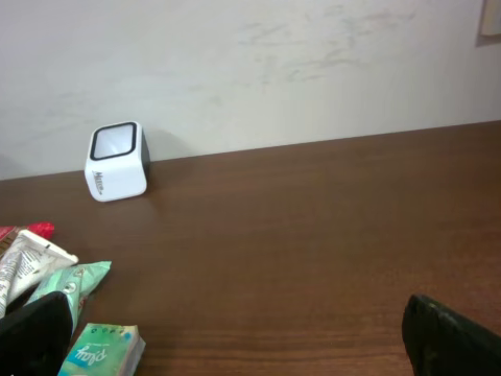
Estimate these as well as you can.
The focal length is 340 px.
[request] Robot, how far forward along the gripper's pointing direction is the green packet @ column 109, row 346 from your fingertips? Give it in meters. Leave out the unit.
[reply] 0.116
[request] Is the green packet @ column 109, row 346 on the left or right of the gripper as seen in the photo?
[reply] left
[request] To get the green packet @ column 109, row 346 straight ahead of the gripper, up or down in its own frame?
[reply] down
